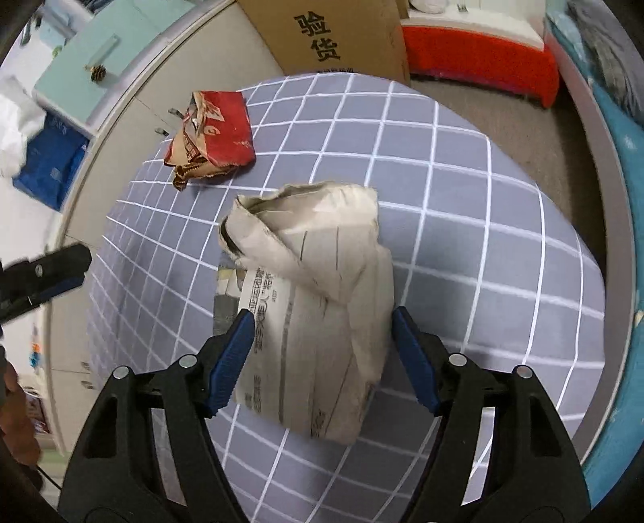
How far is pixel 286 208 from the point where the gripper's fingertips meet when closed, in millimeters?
64

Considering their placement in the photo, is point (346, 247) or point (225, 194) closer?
point (346, 247)

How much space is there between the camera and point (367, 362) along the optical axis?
10.5 centimetres

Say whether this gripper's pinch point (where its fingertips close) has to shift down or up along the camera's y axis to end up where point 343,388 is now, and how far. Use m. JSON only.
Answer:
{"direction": "down", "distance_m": 0.030}

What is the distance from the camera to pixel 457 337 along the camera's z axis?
10.7cm

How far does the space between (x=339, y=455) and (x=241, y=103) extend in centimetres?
30.4

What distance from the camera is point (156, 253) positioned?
0.684 feet

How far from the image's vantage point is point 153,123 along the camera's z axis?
483 millimetres

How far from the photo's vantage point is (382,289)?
0.117 metres

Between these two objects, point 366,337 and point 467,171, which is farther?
point 467,171

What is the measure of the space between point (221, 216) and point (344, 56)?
2.734 feet

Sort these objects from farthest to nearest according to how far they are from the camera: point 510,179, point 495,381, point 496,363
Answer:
point 510,179 → point 496,363 → point 495,381

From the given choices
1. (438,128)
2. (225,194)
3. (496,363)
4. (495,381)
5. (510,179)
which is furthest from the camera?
(225,194)

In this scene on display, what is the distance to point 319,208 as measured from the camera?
0.140 m

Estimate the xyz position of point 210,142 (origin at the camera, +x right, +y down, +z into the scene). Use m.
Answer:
(-0.090, -0.083, 0.168)

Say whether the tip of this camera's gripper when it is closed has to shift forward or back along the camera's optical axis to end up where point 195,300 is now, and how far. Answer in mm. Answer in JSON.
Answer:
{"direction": "forward", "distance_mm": 42}

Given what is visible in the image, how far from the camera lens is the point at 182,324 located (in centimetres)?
17.0

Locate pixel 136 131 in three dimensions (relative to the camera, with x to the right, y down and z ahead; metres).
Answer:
(-0.480, -0.300, 0.446)

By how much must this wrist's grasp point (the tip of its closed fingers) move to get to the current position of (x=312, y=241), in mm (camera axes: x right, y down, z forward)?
(-7, -40, 3)

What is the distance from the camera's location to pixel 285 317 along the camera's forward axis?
4.76 inches

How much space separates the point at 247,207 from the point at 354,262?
0.067m

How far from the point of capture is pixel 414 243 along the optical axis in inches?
5.08

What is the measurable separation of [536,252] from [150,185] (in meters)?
0.386

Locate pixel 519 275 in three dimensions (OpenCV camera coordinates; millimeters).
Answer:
(104, 14, 103)

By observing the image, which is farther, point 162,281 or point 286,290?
point 162,281

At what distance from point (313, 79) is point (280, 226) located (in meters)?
0.168

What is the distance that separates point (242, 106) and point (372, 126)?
0.142 meters
